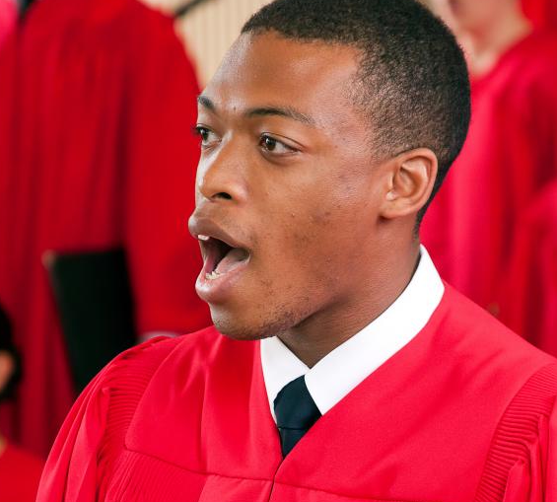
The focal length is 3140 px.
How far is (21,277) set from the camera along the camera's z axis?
26.0 feet

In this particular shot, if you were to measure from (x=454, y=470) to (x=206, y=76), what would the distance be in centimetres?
908

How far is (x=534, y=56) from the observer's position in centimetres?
886

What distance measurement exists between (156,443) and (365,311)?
29 centimetres

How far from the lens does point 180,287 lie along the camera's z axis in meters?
7.68

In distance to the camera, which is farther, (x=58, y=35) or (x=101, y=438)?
(x=58, y=35)

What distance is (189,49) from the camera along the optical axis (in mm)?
11609

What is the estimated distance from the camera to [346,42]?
306 cm

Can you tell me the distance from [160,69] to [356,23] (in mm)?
4834

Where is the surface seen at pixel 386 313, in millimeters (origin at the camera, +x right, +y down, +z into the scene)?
(110, 63, 3184)

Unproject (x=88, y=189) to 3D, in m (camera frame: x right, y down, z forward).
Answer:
(-0.48, -0.15, 7.86)

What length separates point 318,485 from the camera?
3092 mm

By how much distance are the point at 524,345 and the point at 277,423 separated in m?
0.27

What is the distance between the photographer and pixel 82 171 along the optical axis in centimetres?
783

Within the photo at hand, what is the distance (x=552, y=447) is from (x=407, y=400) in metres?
0.22

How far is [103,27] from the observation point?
799 centimetres

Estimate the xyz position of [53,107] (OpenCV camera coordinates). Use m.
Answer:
(-0.56, -0.36, 7.88)

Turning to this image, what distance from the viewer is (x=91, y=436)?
3.38 metres

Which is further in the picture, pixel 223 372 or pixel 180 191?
pixel 180 191

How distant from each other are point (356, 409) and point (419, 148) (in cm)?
27

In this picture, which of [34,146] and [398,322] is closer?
[398,322]
